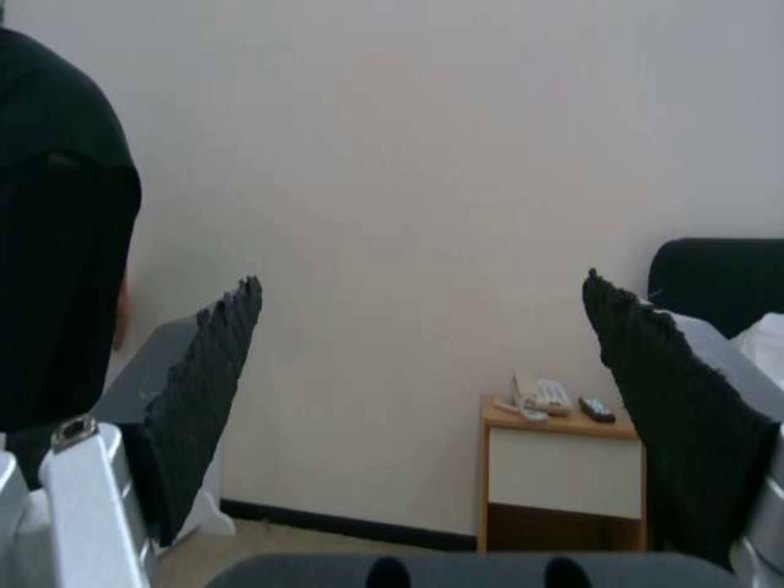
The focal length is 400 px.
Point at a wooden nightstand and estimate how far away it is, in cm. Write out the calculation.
Location: (562, 480)
Endpoints: (479, 474), (644, 474)
Apparent size = 644 - 479 = 165 px
True size ~ 39.7 cm
Distance from the camera = focal length * true size / apparent size = 400 * 39.7 / 165 = 96.2 cm
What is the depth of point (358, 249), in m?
1.47
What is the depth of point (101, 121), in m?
1.03
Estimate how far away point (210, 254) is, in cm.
159.5
